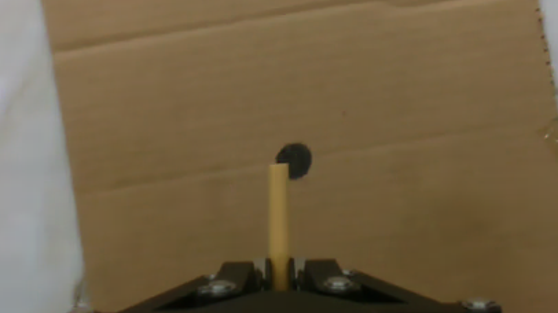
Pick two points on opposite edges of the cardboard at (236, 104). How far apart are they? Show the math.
True size ≈ 29.1 cm
Edges: (61, 104), (554, 104)
Size in pixels = 554 − 61 = 493 px
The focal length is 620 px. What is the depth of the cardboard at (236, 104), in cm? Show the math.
Depth = focal length × true size ÷ size in pixels = 620 × 29.1 ÷ 493 = 36.6 cm
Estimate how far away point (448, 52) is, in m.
0.363
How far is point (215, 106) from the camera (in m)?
0.369
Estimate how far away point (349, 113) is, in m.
0.365
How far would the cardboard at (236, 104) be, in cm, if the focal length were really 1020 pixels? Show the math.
Depth = focal length × true size ÷ size in pixels = 1020 × 29.1 ÷ 493 = 60.2 cm
